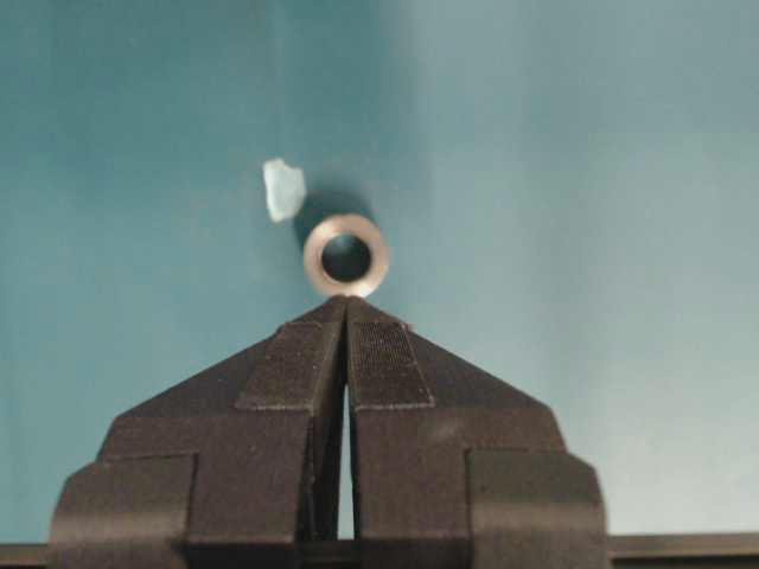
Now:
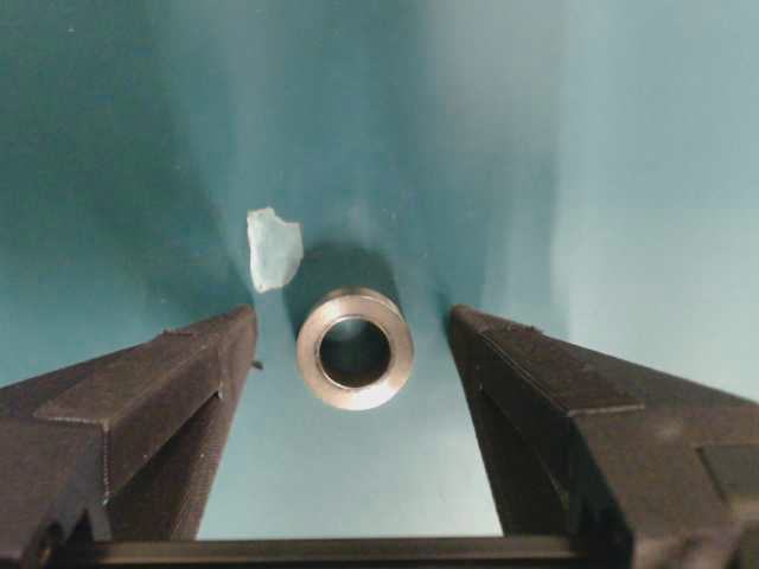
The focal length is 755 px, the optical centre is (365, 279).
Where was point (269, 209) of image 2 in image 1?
[279, 159]
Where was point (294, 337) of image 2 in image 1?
[301, 250]
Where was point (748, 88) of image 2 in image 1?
[615, 50]
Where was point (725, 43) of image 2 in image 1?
[595, 19]
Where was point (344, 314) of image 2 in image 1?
[337, 231]
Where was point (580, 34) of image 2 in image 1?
[490, 21]
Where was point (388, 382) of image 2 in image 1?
[372, 277]
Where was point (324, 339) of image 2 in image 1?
[324, 249]
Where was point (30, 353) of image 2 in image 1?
[115, 274]
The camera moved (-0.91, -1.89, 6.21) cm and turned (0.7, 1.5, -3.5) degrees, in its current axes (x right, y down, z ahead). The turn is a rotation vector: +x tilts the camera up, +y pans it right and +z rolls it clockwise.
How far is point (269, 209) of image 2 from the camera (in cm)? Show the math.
Match in image 1: (279, 159)
Lens distortion: small
Without the rotation = (279, 159) rotated by (-0.7, -1.5, 3.5) degrees = (266, 162)
Disparity in y = 162 - 209 = -47 px
Pixels from centre = 162 - 279 = -117 px
Depth = (focal length * move down - pixels from centre * move ahead) / disparity = (755 * (-1.89) - (-117) * 6.21) / (-47) = (-1426.95 - (-726.57)) / (-47) = -700.38 / (-47) = 14.9 cm
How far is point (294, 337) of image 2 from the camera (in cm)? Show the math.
Match in image 1: (301, 250)
Lens distortion: small
Without the rotation = (301, 250) rotated by (-0.7, -1.5, 3.5) degrees = (283, 255)
Disparity in y = 255 - 337 = -82 px
Pixels from centre = 255 - 279 = -24 px
Depth = (focal length * move down - pixels from centre * move ahead) / disparity = (755 * (-1.89) - (-24) * 6.21) / (-82) = (-1426.95 - (-149.04)) / (-82) = -1277.91 / (-82) = 15.6 cm
